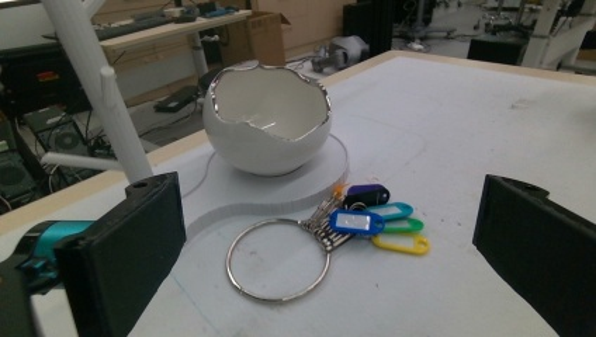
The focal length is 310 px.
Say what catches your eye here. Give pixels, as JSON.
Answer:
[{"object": "ring", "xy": [279, 257]}]

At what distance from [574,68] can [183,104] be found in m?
2.780

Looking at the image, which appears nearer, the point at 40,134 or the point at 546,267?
the point at 546,267

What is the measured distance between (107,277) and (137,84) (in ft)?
6.905

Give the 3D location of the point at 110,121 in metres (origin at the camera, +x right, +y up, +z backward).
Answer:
(-0.136, 0.034, -0.219)

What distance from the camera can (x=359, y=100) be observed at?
0.526 m

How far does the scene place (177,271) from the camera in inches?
10.01

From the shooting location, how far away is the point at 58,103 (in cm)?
221.5

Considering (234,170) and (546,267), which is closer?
(546,267)

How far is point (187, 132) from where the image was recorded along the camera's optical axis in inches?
76.02

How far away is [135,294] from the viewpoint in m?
0.068

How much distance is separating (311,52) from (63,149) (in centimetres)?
252.5

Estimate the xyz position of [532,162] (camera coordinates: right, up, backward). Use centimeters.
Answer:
(26.8, 0.7, -34.7)

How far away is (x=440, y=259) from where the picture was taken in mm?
246

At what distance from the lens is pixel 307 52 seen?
10.565ft

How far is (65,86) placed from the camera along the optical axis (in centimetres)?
220.1

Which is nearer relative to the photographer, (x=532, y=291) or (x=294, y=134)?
(x=532, y=291)

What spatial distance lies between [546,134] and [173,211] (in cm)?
47.6
